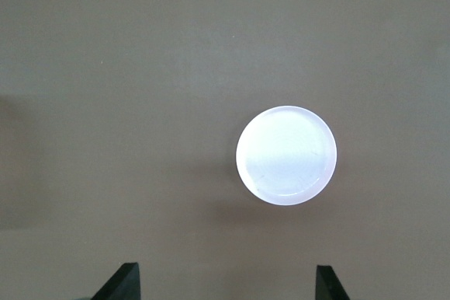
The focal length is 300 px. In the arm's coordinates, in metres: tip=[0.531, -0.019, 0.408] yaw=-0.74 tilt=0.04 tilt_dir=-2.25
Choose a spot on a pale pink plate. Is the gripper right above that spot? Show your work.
Pale pink plate: at (286, 156)
Spot straight below the gripper: (241, 162)
Gap right in the picture ≈ 0.084 m
Gap up in the picture ≈ 0.009 m
Picture right, in the arm's axes = (cos(yaw), sin(yaw)) = (cos(-0.74), sin(-0.74)) = (0.738, -0.674)
Picture up, in the arm's axes = (-sin(yaw), cos(yaw)) = (0.674, 0.738)
Move = gap right · picture right + gap up · picture up = 0.084 · (0.738, -0.674) + 0.009 · (0.674, 0.738) = (0.068, -0.050) m
New position = tip + move = (0.531, -0.019) + (0.068, -0.050) = (0.599, -0.069) m
Distance to move = √(0.068² + (-0.050)²) = 0.084 m
Lined up (within 0.02 m)? 0.084 ≥ 0.02, so no
